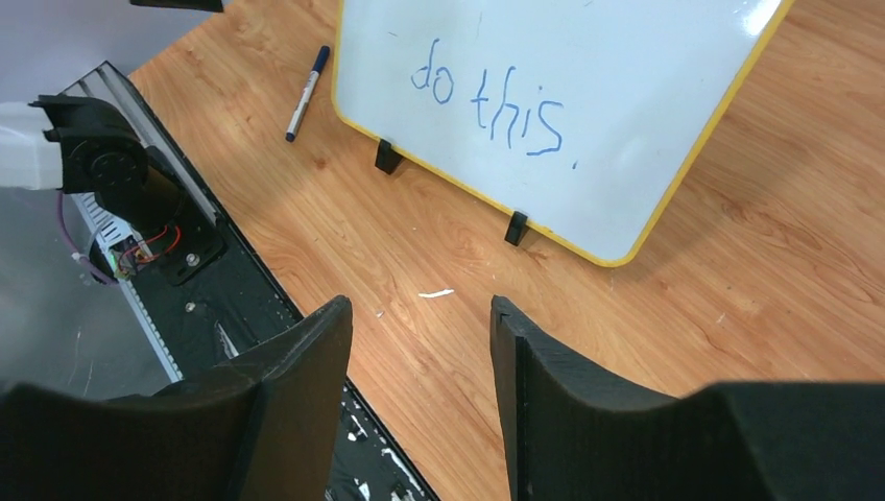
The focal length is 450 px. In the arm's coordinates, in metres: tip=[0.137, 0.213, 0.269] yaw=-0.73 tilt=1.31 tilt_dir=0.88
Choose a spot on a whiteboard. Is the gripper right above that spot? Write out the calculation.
Whiteboard: at (551, 99)
Where the gripper would land: (480, 398)
Gap right in the image ≈ 0.072 m
Gap up in the image ≈ 0.207 m
Image right, in the arm's axes = (cos(yaw), sin(yaw)) = (cos(-0.73), sin(-0.73)) = (0.745, -0.667)
Image up, in the arm's axes = (-sin(yaw), cos(yaw)) = (0.667, 0.745)
Move = gap right · image right + gap up · image up = 0.072 · (0.745, -0.667) + 0.207 · (0.667, 0.745) = (0.192, 0.106) m
Target = tip + move = (0.137, 0.213) + (0.192, 0.106) = (0.329, 0.319) m
Distance to move = √(0.192² + 0.106²) = 0.219 m
Lined up (within 0.02 m)? 0.219 ≥ 0.02, so no
